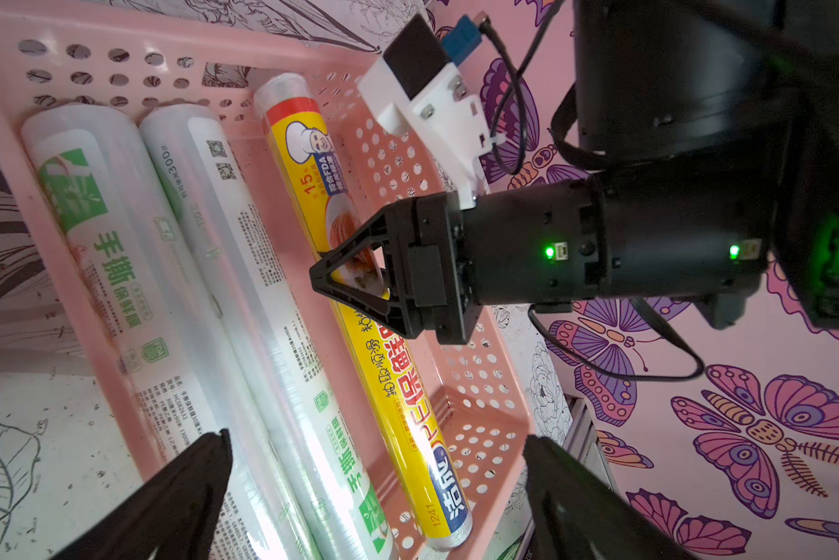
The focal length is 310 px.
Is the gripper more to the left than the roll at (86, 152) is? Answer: No.
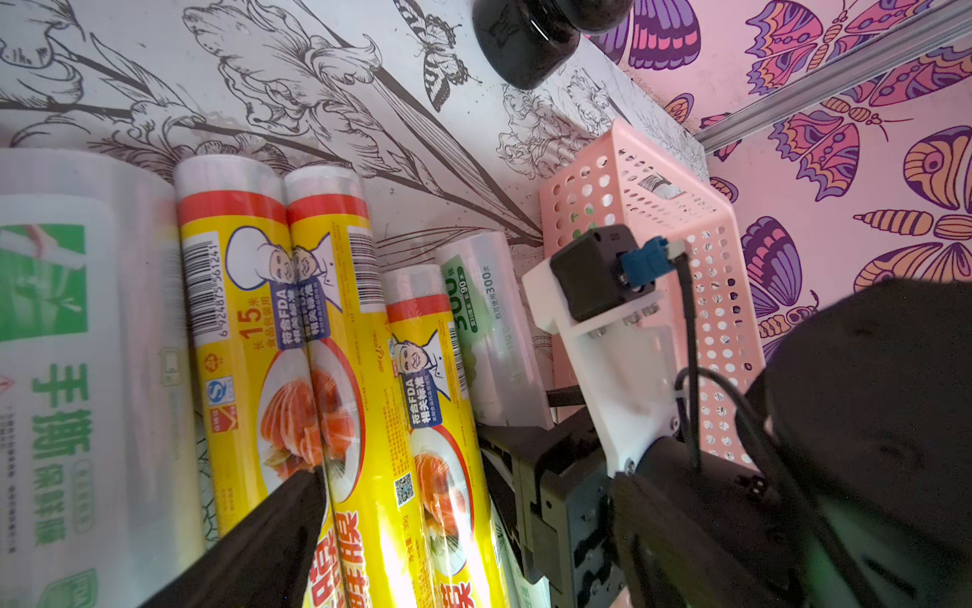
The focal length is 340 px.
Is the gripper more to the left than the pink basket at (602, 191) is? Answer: Yes.
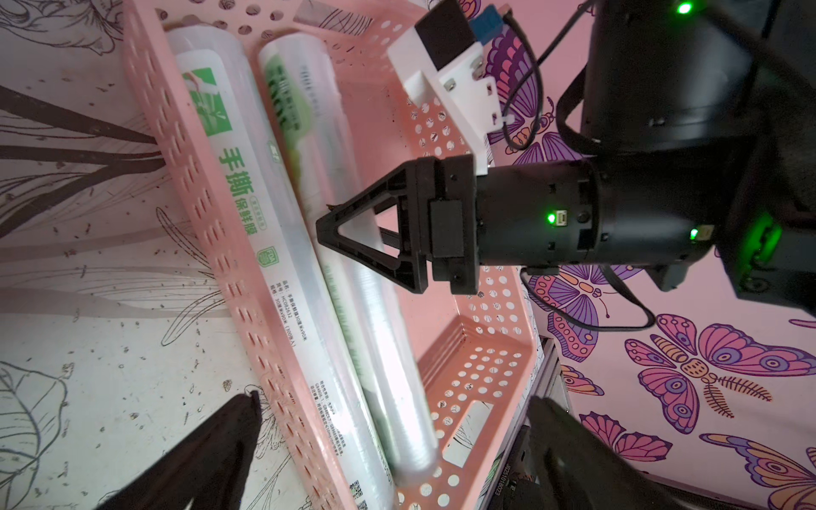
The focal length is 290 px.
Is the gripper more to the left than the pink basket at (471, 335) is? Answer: Yes.
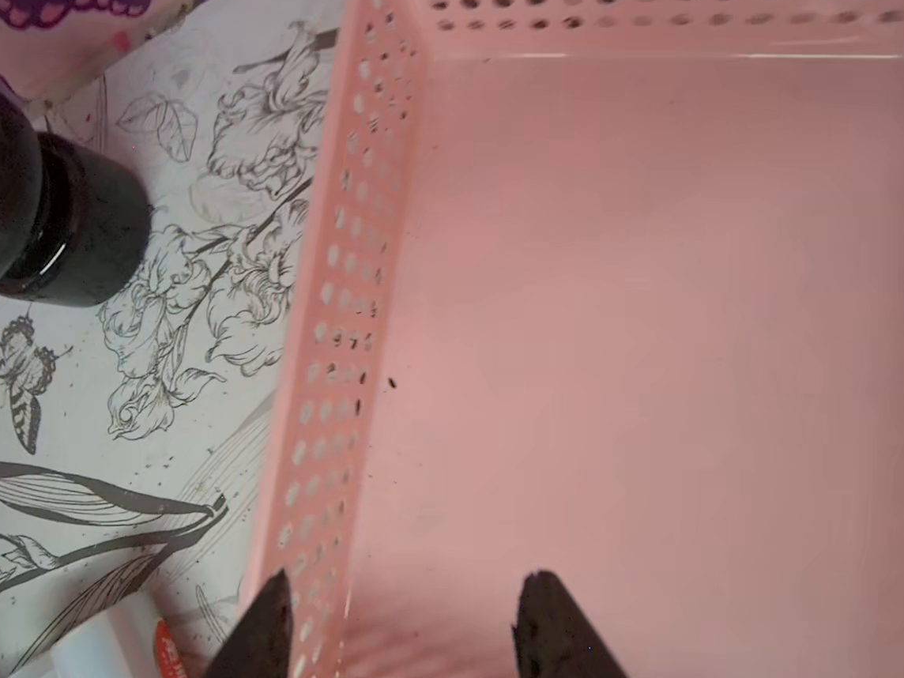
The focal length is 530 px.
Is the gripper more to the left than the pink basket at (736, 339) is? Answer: Yes.
